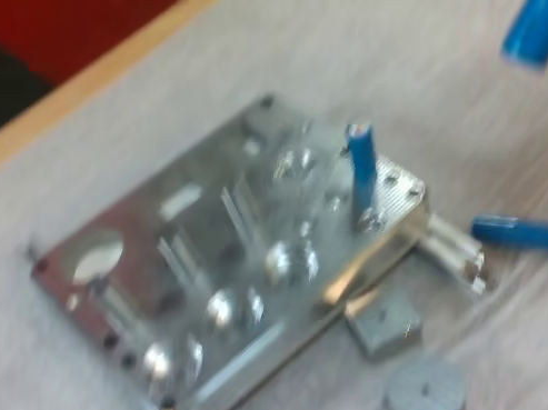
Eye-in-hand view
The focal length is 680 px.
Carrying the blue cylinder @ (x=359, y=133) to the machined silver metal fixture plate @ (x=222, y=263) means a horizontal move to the left in the frame.
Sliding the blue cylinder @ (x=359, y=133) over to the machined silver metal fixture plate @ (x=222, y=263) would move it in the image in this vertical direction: down.
